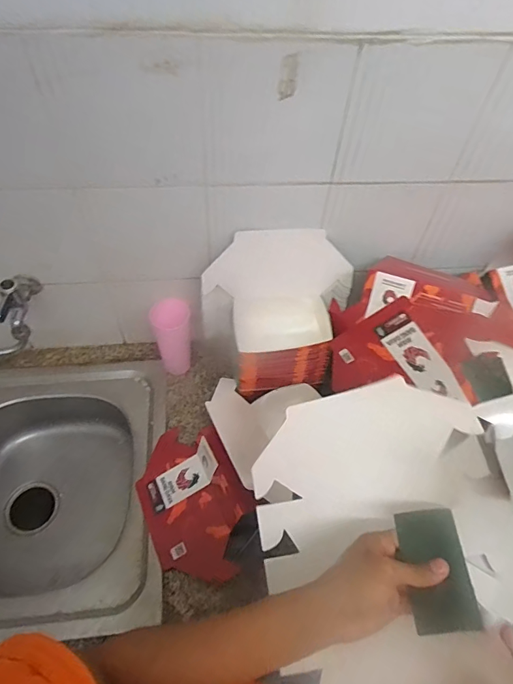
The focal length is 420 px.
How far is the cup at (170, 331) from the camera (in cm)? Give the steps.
Opposite edges: (171, 297), (173, 375)
Physical size ~ 15.8 cm
Size in pixels = sqrt((173 - 171)**2 + (375 - 297)**2) = 78 px
Depth = focal length * physical size / size in pixels = 420 * 15.8 / 78 = 85.1 cm
